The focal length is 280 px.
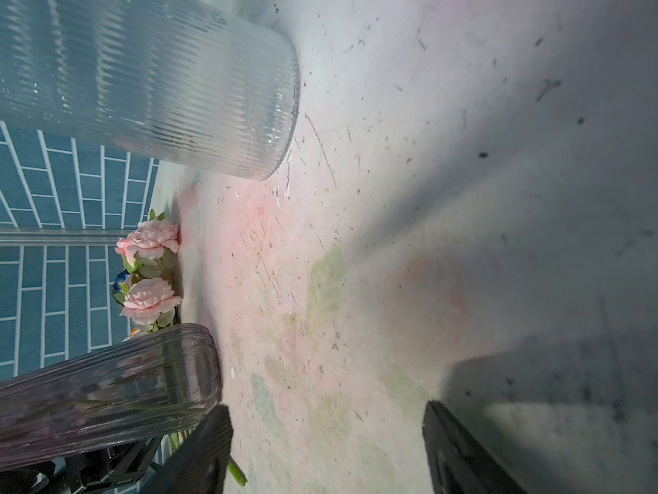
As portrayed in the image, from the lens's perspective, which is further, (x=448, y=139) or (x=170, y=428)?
(x=170, y=428)

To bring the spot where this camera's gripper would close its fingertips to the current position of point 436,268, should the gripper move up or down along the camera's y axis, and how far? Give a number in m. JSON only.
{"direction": "up", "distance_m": 0.046}

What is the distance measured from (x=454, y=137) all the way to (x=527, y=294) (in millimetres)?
53

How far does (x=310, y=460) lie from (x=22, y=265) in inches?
34.60

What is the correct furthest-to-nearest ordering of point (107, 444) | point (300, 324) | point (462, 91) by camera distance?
point (107, 444), point (300, 324), point (462, 91)

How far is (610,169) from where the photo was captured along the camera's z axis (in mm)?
70

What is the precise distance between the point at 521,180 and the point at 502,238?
1.6cm

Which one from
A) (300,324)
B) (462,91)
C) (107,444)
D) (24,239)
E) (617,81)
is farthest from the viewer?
(24,239)

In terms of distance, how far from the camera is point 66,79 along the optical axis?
0.405ft

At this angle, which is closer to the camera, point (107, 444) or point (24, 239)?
point (107, 444)

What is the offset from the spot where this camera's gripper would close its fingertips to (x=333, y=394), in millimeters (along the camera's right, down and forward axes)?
(5, 21, 55)

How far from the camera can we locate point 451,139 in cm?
9.9

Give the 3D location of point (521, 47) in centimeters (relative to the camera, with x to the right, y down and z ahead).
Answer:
(5.5, -5.3, 8.4)

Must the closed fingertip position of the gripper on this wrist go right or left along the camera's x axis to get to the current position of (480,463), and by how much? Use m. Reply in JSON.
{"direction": "right", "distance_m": 0.040}

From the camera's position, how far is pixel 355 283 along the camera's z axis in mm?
135

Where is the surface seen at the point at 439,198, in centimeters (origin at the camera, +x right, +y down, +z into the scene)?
(4.0, -1.6, 10.3)

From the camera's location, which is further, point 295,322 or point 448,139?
point 295,322

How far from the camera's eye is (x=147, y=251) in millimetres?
399

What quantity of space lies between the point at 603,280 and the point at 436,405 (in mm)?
56

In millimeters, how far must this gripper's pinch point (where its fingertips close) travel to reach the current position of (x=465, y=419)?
49

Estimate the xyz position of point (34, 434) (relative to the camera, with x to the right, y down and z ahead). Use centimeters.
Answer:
(-24.6, 14.6, 21.8)

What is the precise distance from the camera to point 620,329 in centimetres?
6.8

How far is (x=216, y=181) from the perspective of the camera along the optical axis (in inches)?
11.27

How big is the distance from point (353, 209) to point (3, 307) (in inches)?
35.29

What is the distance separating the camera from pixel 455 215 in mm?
98

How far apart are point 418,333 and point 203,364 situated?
257mm

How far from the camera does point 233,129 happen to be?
162 millimetres
